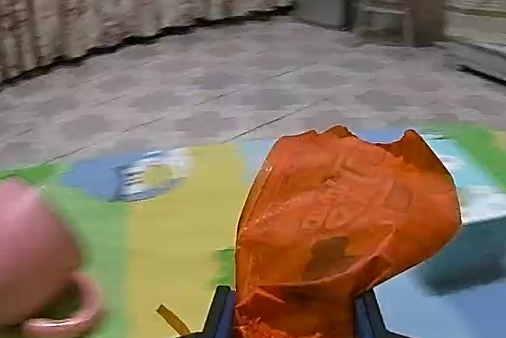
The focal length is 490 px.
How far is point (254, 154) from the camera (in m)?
0.432
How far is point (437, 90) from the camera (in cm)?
194.8
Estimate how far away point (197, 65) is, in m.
2.137
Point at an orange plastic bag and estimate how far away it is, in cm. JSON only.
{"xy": [337, 214], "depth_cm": 12.8}
